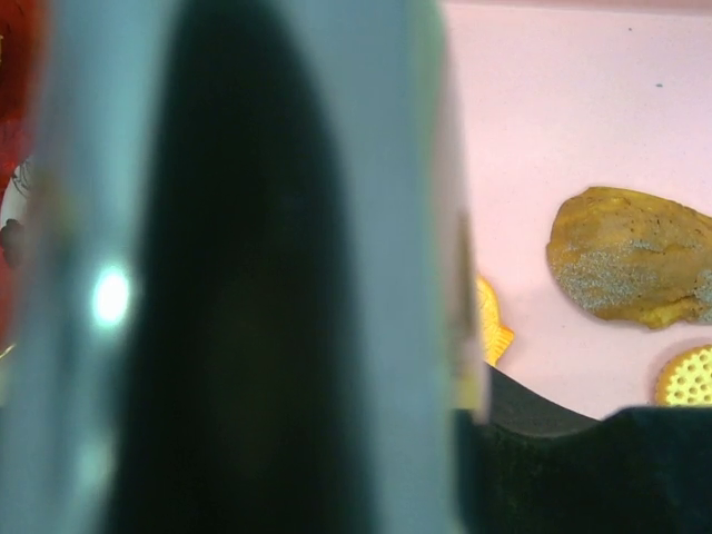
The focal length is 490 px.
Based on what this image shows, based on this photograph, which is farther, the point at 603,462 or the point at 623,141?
the point at 623,141

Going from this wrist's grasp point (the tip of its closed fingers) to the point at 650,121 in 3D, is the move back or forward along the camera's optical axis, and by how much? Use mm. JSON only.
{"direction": "forward", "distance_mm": 84}

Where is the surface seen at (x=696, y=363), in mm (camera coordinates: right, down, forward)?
(152, 43, 210)

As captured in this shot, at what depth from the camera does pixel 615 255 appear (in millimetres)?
207

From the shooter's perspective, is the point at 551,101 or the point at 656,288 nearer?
the point at 656,288

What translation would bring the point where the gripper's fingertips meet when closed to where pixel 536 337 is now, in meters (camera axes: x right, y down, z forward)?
(0.086, 0.016, 0.081)

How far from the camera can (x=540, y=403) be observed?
83 millimetres

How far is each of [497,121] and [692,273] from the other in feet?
0.372

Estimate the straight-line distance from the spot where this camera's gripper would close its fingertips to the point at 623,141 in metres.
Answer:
0.174

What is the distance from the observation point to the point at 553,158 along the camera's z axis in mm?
239

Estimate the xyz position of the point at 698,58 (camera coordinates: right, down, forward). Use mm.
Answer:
(168, -102, 232)

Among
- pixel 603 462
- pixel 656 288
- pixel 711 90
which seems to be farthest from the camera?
pixel 711 90

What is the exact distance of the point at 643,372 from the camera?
0.727ft

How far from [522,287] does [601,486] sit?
0.210 meters

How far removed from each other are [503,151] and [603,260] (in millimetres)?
73

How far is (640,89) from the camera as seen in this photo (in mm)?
235

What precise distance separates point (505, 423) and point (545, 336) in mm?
177

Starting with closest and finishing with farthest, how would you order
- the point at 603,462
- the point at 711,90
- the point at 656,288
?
the point at 603,462 → the point at 656,288 → the point at 711,90

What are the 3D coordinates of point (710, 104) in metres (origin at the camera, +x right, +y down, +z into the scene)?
(0.172, -0.079, 0.230)

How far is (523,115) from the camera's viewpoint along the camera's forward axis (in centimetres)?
24.3

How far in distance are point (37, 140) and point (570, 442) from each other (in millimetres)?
337

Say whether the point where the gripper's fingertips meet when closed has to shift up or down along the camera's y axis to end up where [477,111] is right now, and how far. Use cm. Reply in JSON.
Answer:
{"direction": "up", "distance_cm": 9.7}

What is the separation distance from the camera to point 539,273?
234mm

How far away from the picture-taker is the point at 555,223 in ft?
0.762

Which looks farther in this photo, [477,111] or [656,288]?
[477,111]

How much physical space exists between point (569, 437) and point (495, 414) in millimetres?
36

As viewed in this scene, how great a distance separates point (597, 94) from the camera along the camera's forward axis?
0.238m
